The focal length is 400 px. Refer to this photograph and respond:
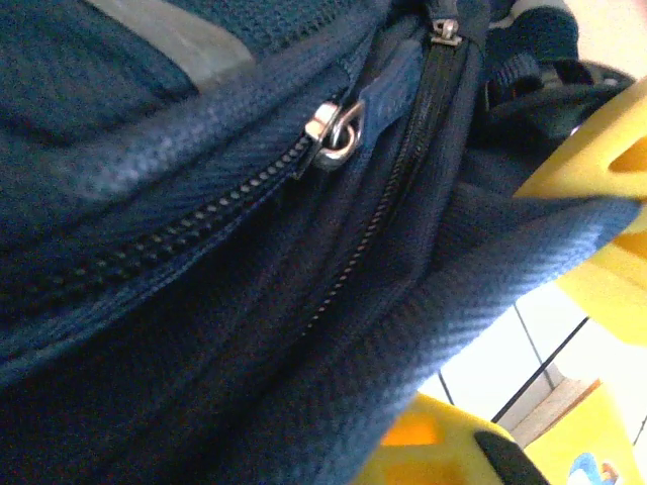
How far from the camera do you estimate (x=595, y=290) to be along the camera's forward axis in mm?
70

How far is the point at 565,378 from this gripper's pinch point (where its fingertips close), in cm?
27.9

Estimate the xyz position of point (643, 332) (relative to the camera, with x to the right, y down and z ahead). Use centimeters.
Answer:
(5.8, 1.6, 7.1)

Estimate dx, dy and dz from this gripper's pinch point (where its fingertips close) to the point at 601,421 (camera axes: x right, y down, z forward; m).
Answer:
(0.182, 0.082, 0.166)

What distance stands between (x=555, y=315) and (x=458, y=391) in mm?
140

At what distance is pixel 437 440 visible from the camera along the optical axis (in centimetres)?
6.2

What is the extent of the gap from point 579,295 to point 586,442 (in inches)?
9.46

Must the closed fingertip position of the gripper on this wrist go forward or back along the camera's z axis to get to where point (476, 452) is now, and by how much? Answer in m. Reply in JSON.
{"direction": "back", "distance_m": 0.035}

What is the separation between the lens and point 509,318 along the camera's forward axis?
0.921 ft

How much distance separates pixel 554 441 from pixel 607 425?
5.8 centimetres

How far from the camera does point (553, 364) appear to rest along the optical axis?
295mm

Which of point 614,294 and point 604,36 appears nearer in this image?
point 614,294

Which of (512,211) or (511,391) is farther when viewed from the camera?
(511,391)

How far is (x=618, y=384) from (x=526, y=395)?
0.139 m

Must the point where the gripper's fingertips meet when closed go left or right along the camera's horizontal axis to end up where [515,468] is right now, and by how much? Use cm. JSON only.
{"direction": "right", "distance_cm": 2.5}

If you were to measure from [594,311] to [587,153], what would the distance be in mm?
34

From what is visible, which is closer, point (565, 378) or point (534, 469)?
point (534, 469)

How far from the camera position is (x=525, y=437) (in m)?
0.234

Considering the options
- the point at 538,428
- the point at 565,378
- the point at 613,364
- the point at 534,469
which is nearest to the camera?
the point at 534,469

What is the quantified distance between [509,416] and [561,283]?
211 millimetres

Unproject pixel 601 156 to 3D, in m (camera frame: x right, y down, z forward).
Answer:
(0.043, -0.014, 0.060)

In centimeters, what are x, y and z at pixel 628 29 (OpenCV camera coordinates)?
(36.2, -25.4, 46.9)

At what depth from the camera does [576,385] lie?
0.912 feet

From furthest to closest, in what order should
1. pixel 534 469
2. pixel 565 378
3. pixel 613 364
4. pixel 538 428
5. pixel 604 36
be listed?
pixel 604 36
pixel 613 364
pixel 565 378
pixel 538 428
pixel 534 469

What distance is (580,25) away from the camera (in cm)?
49.7

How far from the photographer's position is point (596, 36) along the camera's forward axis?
0.489m

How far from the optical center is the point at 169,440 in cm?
6.1
